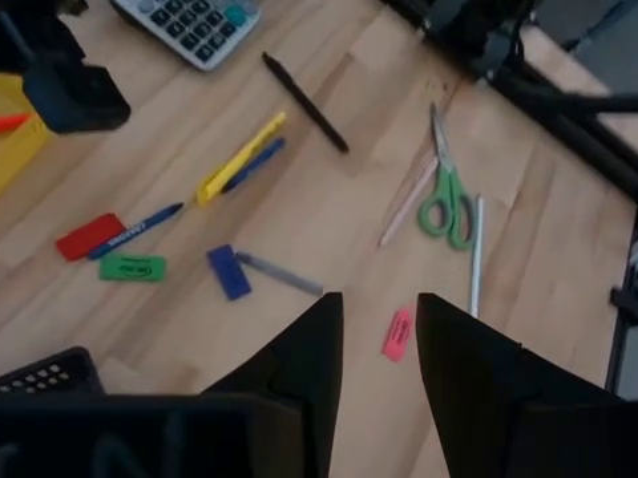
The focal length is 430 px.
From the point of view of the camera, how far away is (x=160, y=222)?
0.385m

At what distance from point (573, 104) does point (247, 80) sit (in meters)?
0.427

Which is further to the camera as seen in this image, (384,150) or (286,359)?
(384,150)

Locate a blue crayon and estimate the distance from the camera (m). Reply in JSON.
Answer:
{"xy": [138, 230], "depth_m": 0.373}

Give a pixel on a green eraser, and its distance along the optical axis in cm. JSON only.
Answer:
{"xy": [130, 267], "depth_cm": 36.0}

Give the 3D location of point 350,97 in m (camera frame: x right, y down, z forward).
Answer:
(0.037, -0.166, 0.505)

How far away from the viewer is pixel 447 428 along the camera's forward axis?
0.083 meters

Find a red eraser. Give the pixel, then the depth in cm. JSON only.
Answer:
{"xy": [88, 238], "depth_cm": 35.8}

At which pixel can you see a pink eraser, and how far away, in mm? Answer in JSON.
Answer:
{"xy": [396, 336], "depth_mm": 416}

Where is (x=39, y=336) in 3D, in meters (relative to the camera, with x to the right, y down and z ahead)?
(-0.207, 0.073, 0.330)

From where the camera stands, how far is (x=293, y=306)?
0.399 metres

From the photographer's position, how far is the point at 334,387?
3.32 inches

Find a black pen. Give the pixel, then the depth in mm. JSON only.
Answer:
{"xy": [305, 102], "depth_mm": 475}

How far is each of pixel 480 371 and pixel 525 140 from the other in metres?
0.602

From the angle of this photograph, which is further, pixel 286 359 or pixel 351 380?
pixel 351 380

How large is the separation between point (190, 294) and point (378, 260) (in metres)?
0.186

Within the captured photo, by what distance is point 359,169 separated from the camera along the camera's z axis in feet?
1.556

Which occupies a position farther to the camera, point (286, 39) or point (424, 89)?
point (424, 89)

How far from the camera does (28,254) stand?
1.136 ft

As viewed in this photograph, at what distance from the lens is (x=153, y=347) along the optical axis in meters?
0.352

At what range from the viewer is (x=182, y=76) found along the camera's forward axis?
1.452 ft

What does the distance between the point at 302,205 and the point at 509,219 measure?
0.269 meters
